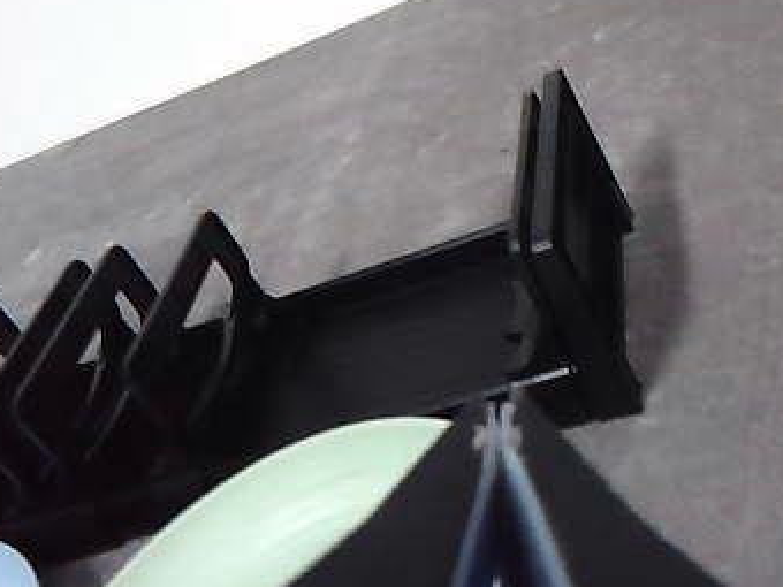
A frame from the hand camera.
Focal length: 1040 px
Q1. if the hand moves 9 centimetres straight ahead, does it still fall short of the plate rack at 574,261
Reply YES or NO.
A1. YES

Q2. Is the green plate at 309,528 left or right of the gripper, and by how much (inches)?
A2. left by 2.5 inches

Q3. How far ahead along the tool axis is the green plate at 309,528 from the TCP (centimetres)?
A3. about 17.0 centimetres

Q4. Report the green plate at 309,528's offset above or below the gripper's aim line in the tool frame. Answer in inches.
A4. down by 5.8 inches

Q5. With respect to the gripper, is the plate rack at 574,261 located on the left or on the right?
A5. right

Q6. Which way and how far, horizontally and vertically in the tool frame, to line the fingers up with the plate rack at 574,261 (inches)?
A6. right by 1.0 inches; down by 2.6 inches

